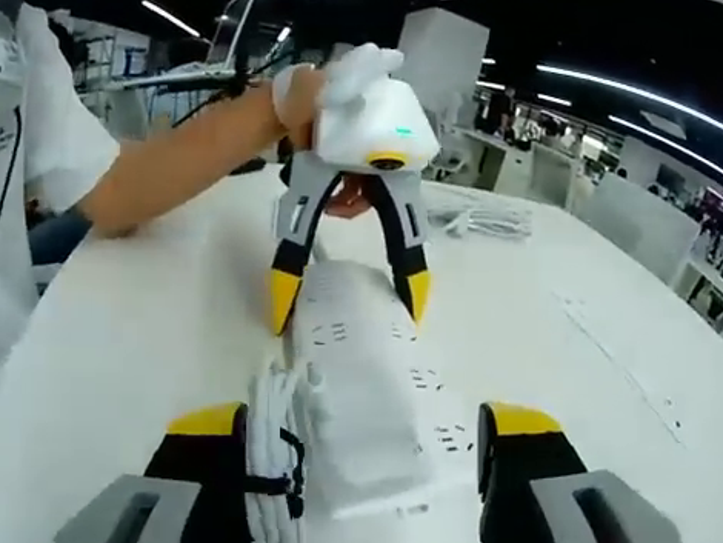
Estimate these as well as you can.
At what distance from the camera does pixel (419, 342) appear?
22.5cm
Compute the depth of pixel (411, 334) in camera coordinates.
22.8cm
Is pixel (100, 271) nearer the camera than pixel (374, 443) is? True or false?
false
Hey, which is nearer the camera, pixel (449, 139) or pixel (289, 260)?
pixel (289, 260)
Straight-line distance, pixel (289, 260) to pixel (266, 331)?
6.0cm
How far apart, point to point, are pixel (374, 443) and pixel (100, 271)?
29.3cm
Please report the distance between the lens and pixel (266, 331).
24.0cm
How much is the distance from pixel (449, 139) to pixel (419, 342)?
336.8cm
